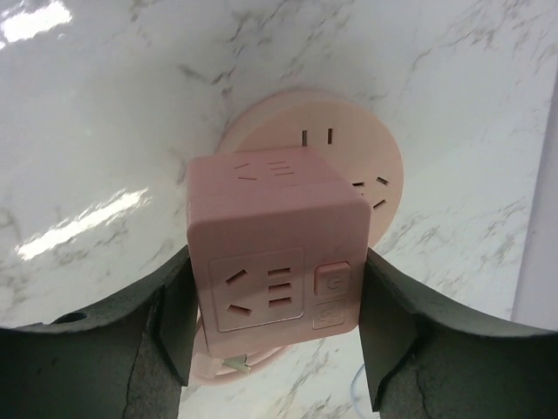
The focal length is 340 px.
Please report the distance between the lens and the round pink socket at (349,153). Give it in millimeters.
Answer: 168 millimeters.
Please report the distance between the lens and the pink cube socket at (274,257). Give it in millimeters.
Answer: 109 millimeters.
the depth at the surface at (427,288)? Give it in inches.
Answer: 3.8 inches.
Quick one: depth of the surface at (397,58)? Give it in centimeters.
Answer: 18.9 centimeters.
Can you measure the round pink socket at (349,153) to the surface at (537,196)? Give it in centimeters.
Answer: 24.7 centimeters.
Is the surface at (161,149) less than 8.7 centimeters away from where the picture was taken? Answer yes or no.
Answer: No.
